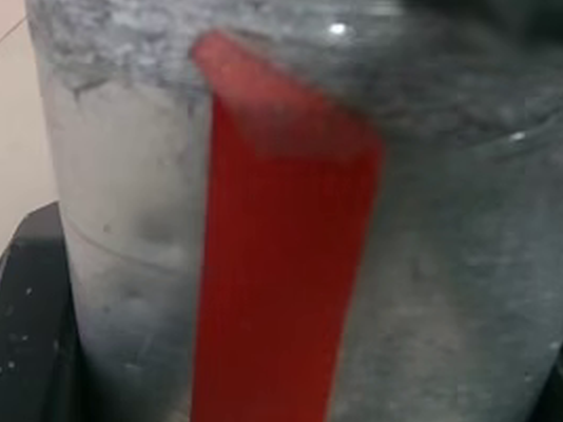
Prompt: If you measured straight from point (507,197) to point (87,252) with a ruler, what would you get? Answer in a sentence.
Response: I get 3 cm.

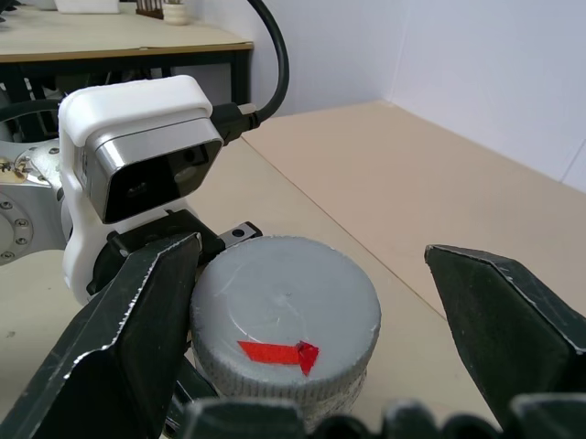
Prompt: If you measured straight from the round grey screw lid near (285,322) to point (516,385) with a ruler, what would you get? Answer in a sentence.
Response: I get 5 cm.

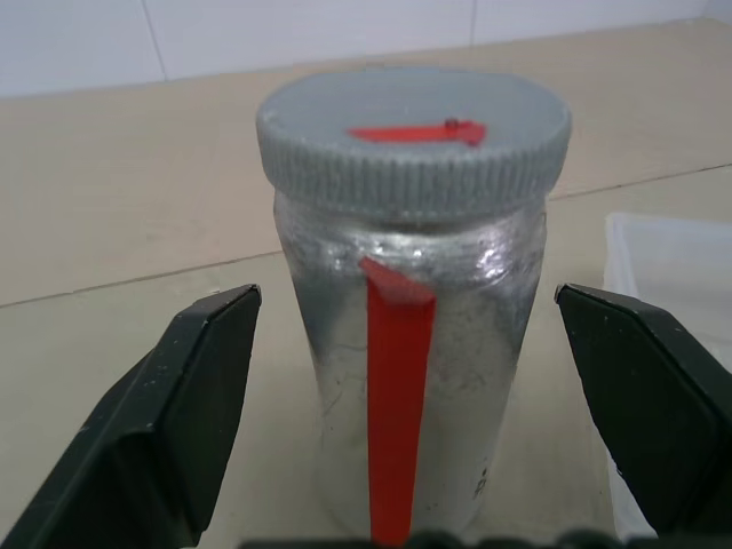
Prompt: If you measured straight from point (176,220) to point (471,451) with a ruler, what would you get? Answer in a sentence.
Response: I get 22 cm.

